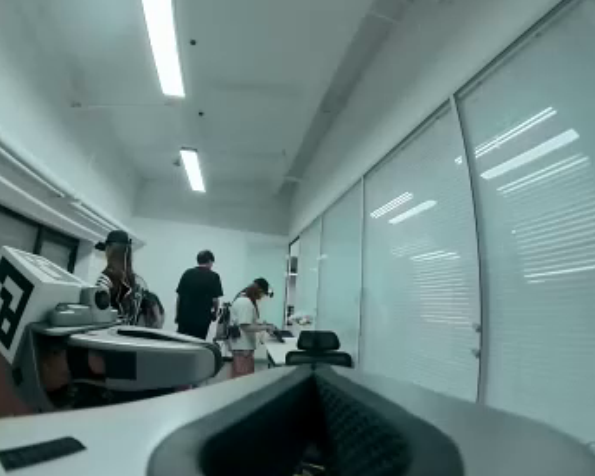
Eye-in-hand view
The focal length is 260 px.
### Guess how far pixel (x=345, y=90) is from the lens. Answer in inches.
Maybe 103.6 inches.

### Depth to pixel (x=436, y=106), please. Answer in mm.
Looks like 1278 millimeters.

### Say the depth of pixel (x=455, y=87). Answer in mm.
1130 millimeters from the camera.

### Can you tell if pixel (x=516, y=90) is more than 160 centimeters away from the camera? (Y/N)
N.

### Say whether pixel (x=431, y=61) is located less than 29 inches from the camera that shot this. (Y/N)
N.

